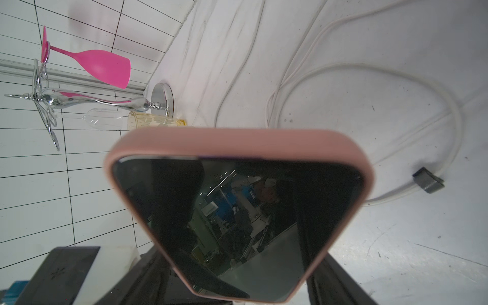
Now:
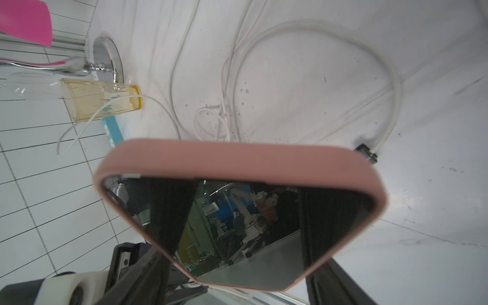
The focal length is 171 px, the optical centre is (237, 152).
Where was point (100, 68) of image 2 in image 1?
[156, 106]
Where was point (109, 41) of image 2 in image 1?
[166, 86]
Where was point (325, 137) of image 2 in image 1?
[377, 162]
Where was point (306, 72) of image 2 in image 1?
[352, 102]
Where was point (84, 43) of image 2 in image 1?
[144, 89]
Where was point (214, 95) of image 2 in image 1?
[258, 125]
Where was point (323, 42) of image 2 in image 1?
[369, 76]
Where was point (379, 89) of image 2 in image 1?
[435, 114]
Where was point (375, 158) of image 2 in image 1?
[441, 183]
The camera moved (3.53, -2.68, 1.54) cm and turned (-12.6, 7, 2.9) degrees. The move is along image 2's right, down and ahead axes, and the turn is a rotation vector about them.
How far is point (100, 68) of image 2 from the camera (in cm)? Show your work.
Match in image 1: (156, 106)
Lens distortion: small, but non-square pixels can throw off triangulation
Depth ≈ 48.0 cm
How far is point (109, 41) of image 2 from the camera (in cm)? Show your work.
Match in image 1: (166, 86)
Lens distortion: small, but non-square pixels can throw off triangulation
Depth ≈ 46.4 cm
